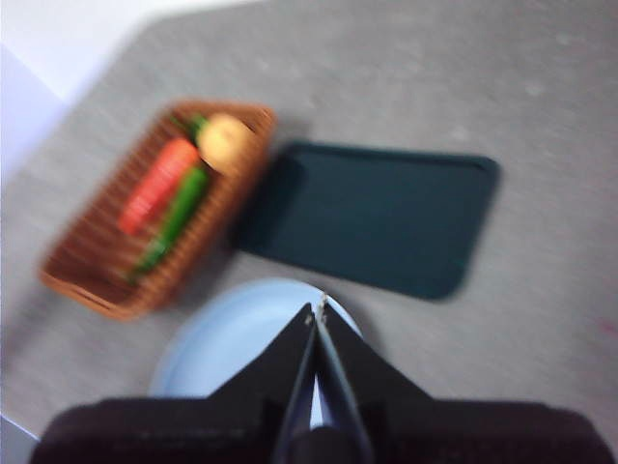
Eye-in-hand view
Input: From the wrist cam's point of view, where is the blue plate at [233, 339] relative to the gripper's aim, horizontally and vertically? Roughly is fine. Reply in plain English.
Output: The lateral and vertical move bringing the gripper in line with the blue plate at [233, 339] is 8 centimeters to the left and 19 centimeters down.
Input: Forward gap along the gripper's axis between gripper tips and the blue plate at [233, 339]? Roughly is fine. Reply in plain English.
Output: The gripper's remaining advance to be level with the blue plate at [233, 339] is 25 centimeters.
